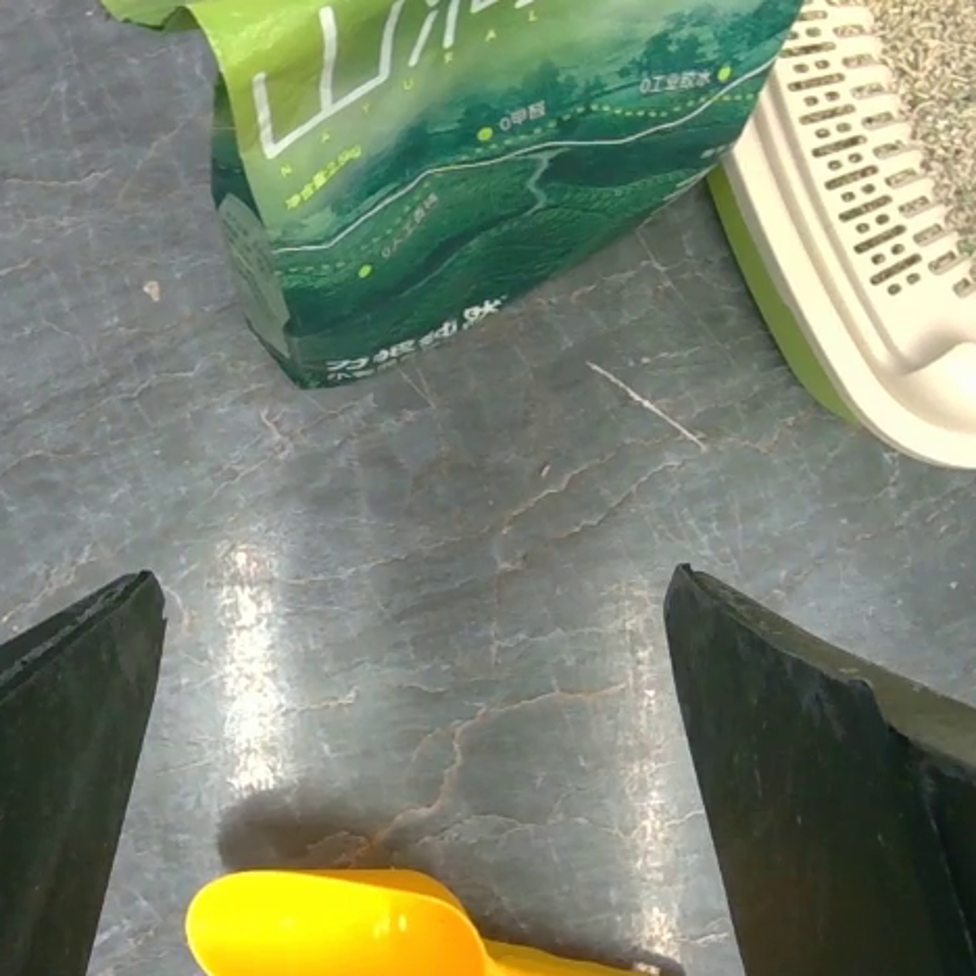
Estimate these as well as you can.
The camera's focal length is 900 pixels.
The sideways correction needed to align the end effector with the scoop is 56 mm to the left.
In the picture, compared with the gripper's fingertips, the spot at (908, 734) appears lower.
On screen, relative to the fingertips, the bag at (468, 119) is higher.
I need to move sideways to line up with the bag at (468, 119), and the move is 15 mm to the right.
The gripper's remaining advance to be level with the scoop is 9 mm.
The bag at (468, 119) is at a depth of 266 mm.
